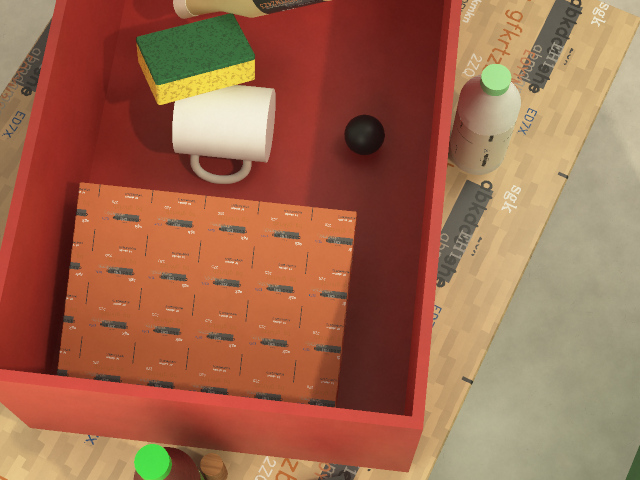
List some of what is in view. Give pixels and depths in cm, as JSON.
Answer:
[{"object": "bottle", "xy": [484, 121], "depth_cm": 126.0}, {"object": "cylinder", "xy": [213, 467], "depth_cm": 120.7}]

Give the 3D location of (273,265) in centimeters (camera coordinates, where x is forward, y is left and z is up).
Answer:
(123.9, 4.7, -2.6)

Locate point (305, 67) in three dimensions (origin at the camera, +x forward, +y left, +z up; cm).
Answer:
(142.4, 1.7, 20.2)

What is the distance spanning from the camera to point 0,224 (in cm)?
136.3

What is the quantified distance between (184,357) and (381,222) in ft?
0.90

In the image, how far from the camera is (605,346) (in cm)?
210.4

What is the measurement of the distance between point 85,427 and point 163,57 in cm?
39.3

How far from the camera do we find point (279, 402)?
1066 millimetres

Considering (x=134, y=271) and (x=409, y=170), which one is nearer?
(x=134, y=271)

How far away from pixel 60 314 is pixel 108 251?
11.6cm

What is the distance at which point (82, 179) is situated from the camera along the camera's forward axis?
4.421 ft

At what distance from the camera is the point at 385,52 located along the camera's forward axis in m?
1.43

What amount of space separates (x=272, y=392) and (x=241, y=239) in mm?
158

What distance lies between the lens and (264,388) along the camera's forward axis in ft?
4.04

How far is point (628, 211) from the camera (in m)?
2.19

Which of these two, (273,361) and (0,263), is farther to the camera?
(273,361)

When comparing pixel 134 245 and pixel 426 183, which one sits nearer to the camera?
pixel 134 245

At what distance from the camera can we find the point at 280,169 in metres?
1.38
